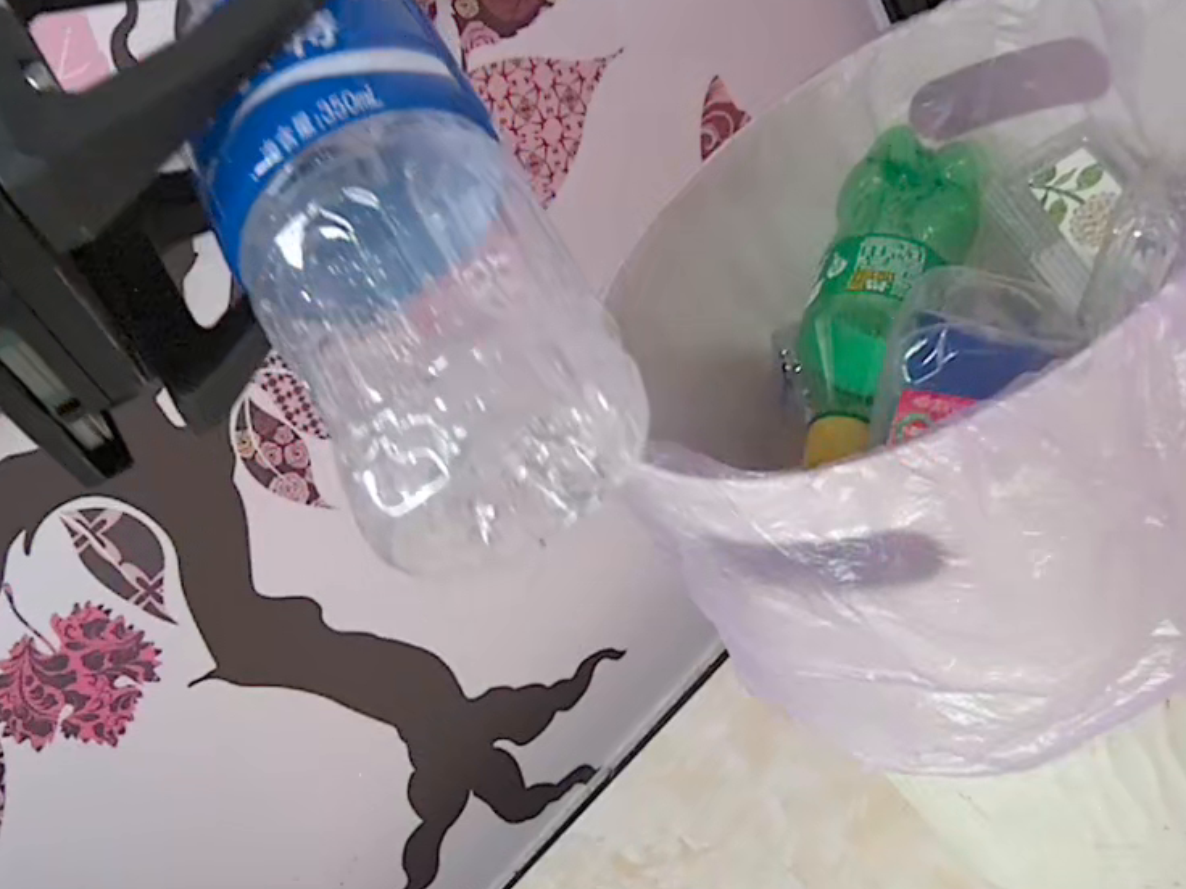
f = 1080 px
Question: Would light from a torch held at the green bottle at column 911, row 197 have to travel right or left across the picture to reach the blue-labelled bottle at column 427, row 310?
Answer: left

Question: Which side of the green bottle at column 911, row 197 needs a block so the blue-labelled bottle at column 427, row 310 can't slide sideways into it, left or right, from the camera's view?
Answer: left

